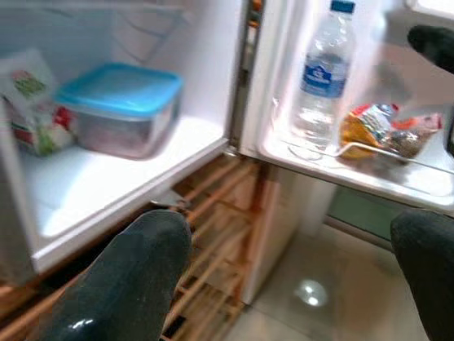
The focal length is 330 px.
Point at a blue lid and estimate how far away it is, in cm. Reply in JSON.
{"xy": [111, 97], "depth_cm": 44.9}
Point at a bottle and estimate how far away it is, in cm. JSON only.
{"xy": [332, 46], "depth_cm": 45.7}
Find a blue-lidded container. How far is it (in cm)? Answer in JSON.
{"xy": [125, 105], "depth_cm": 43.9}
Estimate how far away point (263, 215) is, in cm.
82.2
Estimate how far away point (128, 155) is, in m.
0.473
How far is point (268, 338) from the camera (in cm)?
99.5
